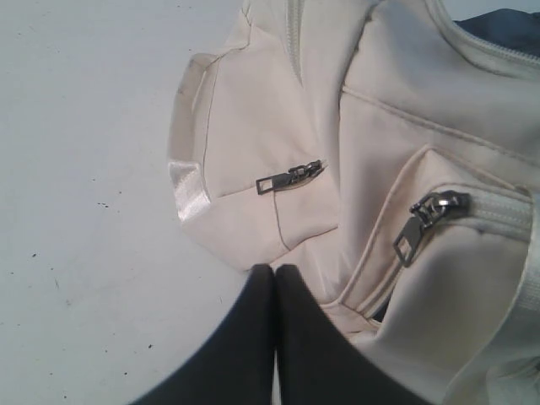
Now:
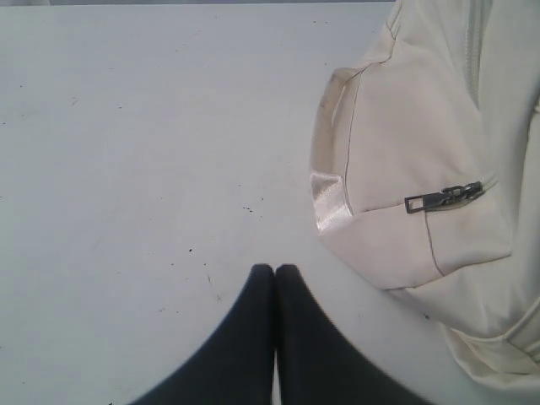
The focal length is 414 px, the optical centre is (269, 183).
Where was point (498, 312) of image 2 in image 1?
[331, 278]
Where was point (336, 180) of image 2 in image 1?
[194, 168]
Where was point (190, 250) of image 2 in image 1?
[33, 255]
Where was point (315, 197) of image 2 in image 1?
[175, 186]
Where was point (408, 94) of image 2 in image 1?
[261, 80]
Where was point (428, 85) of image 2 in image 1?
[278, 71]
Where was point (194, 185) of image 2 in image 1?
[40, 182]
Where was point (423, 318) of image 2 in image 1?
hidden
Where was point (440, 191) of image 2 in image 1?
[287, 172]
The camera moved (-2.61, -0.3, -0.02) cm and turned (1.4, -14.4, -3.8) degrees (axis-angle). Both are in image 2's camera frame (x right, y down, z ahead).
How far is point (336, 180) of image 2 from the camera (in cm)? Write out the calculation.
In image 1: (194, 168)
Lens distortion: small
Without the rotation = (194, 168) rotated by (-1.4, 14.4, 3.8) degrees = (300, 177)
Disparity in x = 300 − 336 = -36 px
Pixels from centre = 300 − 269 = 31 px
Depth = (focal length × move right − pixels from centre × move ahead) ÷ disparity = (414 × (-2.61) − 31 × (-0.02)) ÷ (-36) = (-1080.54 − (-0.62)) ÷ (-36) = -1079.92 ÷ (-36) = 30.0 cm
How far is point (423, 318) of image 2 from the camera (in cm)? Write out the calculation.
In image 1: hidden, so can't triangulate
Estimated depth ≈ 26.5 cm
